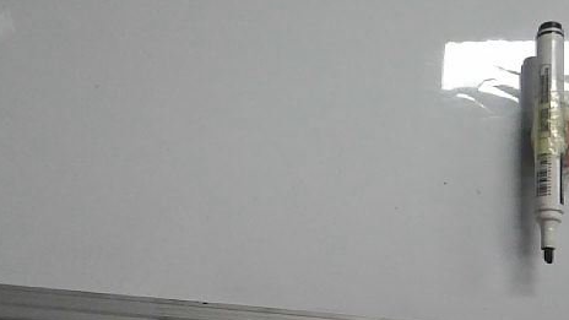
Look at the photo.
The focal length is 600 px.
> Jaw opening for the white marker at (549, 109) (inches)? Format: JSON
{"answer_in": 0.6}
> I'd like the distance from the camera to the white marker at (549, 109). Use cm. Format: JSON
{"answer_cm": 32.0}
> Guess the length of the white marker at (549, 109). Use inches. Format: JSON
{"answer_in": 5.3}
